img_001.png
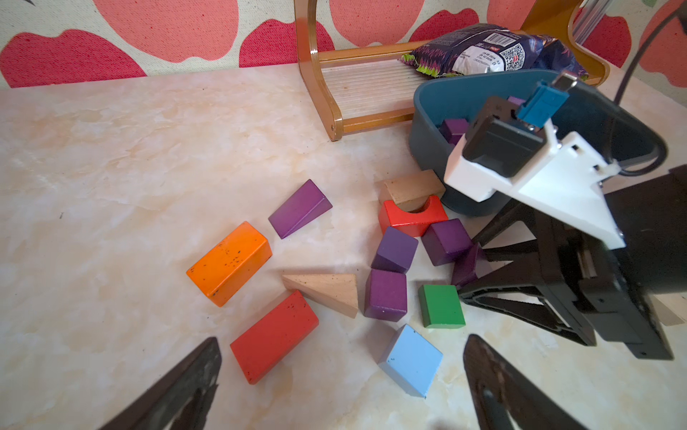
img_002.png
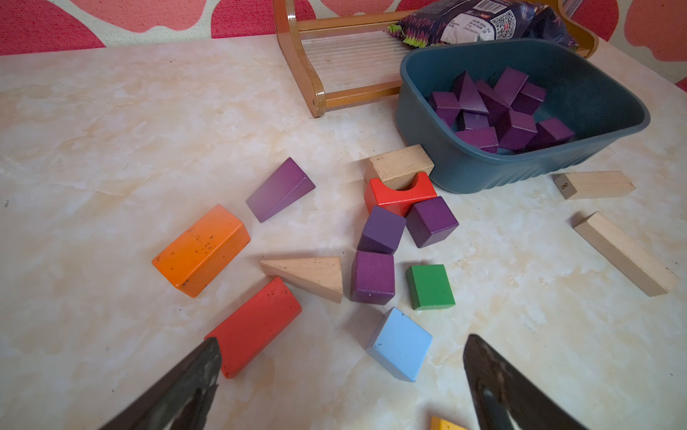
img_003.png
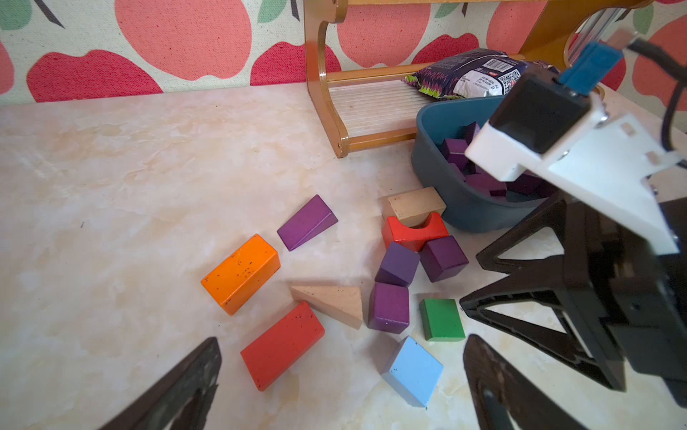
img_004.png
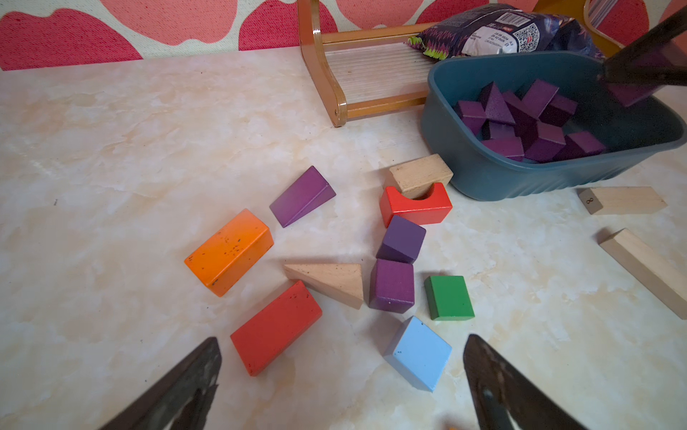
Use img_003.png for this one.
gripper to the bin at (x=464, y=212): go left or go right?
To grasp the bin at (x=464, y=212), the jaws have to slide right.
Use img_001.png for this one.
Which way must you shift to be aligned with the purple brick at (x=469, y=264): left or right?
To center on the purple brick at (x=469, y=264), the arm must translate right.
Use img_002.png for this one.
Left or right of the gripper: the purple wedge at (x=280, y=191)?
For alignment with the purple wedge at (x=280, y=191), the direction of travel is left.
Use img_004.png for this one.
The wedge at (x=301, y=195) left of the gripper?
yep
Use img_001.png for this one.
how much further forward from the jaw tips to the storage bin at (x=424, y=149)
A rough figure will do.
Only counting the approach direction, the storage bin at (x=424, y=149) is forward of the fingertip plane by 21 centimeters.
